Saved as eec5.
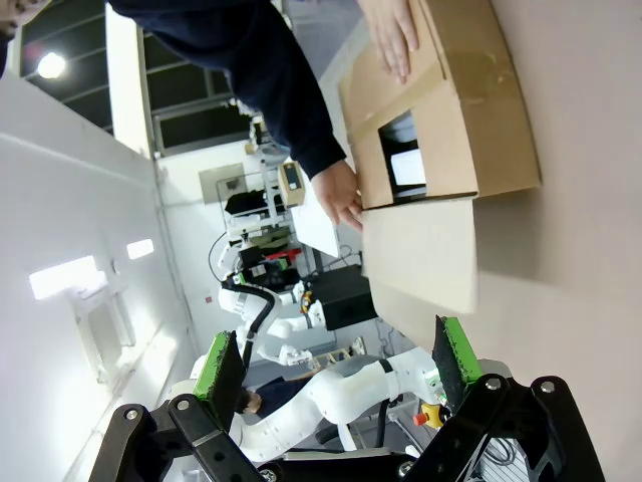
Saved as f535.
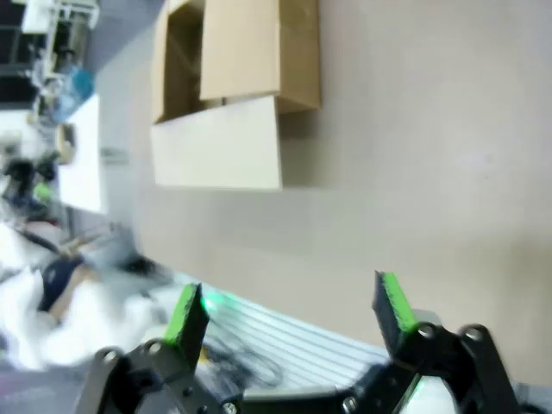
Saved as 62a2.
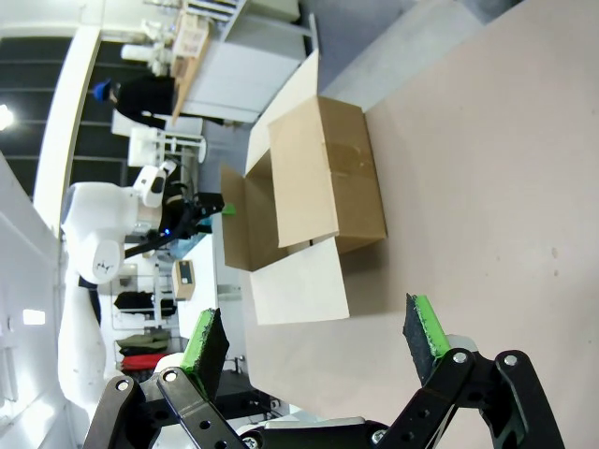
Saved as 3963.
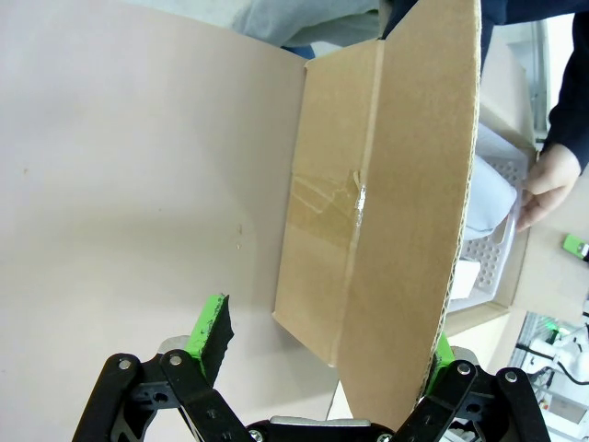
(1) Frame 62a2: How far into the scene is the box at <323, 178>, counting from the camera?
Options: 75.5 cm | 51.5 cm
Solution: 51.5 cm
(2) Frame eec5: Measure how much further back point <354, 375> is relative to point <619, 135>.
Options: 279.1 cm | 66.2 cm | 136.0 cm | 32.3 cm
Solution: 66.2 cm
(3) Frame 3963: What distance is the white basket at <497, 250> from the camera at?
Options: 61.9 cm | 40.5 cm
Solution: 40.5 cm
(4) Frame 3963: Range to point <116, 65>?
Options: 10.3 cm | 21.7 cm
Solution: 21.7 cm
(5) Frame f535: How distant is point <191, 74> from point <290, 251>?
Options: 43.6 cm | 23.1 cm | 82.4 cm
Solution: 43.6 cm
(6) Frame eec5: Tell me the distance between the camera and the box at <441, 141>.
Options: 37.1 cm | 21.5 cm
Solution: 37.1 cm
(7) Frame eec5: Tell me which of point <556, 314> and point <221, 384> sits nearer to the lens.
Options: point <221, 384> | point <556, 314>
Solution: point <221, 384>
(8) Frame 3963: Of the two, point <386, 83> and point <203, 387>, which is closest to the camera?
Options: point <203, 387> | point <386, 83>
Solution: point <203, 387>
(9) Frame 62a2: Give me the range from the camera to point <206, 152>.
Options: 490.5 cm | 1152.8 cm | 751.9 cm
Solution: 490.5 cm
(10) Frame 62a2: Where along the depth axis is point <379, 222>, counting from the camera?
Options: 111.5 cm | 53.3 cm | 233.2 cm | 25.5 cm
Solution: 53.3 cm
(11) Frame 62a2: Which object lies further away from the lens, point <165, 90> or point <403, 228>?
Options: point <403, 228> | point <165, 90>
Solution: point <165, 90>
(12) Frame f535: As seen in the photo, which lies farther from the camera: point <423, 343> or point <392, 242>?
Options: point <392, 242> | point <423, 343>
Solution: point <392, 242>
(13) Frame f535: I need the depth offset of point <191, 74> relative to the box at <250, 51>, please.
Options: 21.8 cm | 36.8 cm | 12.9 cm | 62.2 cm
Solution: 21.8 cm
